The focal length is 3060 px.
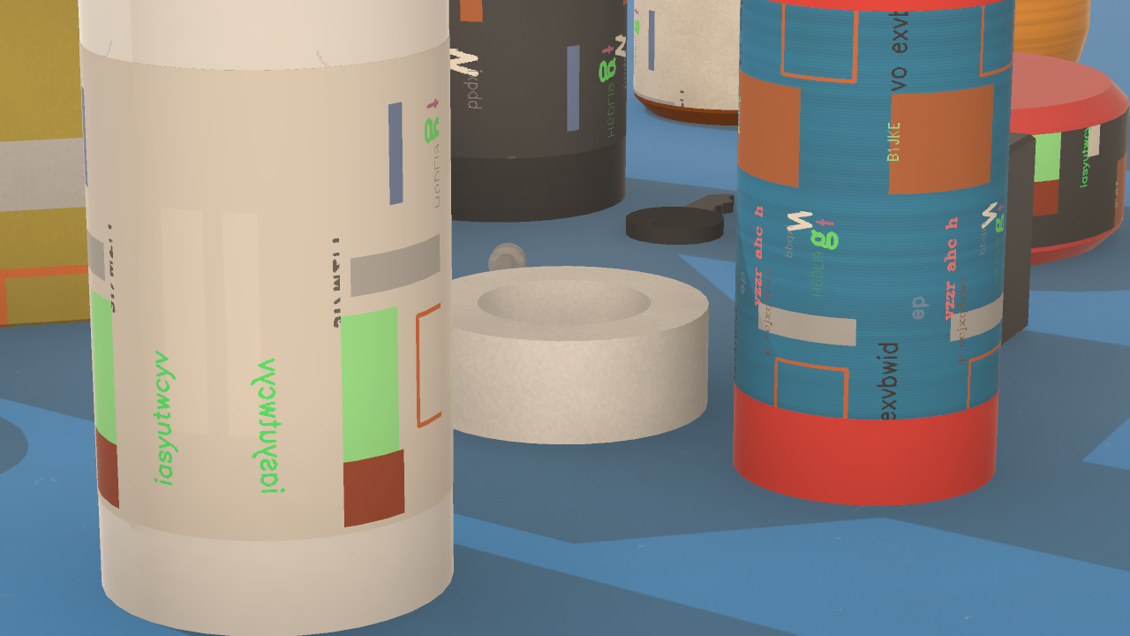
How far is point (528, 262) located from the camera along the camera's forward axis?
0.669 metres

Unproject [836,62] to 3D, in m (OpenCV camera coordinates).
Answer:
(0.044, -0.041, 0.493)

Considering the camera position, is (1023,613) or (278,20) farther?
(1023,613)

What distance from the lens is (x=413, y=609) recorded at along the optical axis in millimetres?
464

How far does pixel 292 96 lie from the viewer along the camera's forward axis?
1.418ft

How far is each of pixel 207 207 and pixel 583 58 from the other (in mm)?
275

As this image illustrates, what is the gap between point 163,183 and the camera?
0.438 m

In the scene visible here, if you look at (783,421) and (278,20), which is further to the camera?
(783,421)

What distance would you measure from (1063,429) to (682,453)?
0.071m

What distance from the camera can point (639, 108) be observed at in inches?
32.76

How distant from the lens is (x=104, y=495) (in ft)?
1.522

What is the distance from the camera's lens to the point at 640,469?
0.530m

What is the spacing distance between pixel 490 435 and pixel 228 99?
0.428 feet

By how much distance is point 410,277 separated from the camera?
0.450 metres

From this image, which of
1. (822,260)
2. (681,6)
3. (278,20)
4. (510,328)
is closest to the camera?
(278,20)

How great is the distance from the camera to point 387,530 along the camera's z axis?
456 mm

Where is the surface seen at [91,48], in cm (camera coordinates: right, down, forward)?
(-6.9, -3.9, 44.4)

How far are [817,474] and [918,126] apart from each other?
0.062 m

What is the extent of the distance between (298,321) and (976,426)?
0.434ft

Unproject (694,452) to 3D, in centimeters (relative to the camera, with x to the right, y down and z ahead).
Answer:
(2.3, 2.4, 53.9)

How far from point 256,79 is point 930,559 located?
5.35 inches

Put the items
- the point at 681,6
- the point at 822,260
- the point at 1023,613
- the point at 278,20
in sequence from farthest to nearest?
the point at 681,6 → the point at 822,260 → the point at 1023,613 → the point at 278,20
